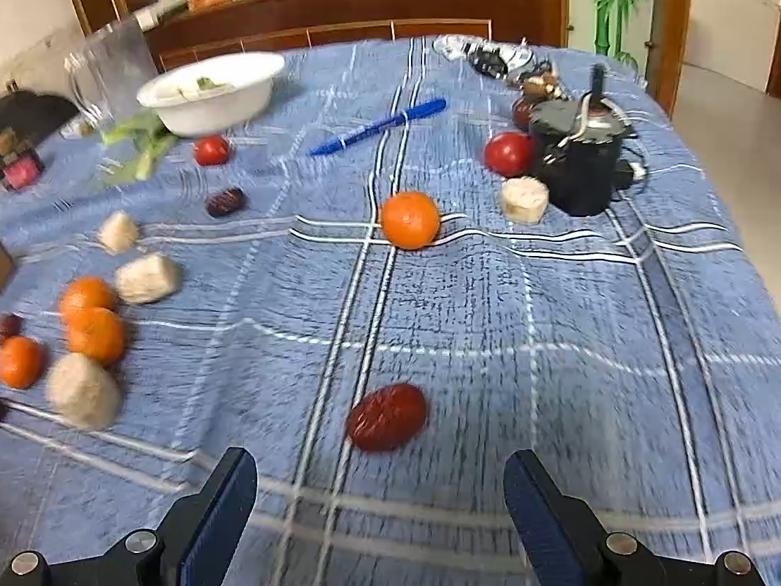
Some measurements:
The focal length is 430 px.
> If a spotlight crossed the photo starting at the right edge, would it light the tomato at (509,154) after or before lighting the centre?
before
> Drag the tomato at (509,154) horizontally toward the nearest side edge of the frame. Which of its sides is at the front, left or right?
right
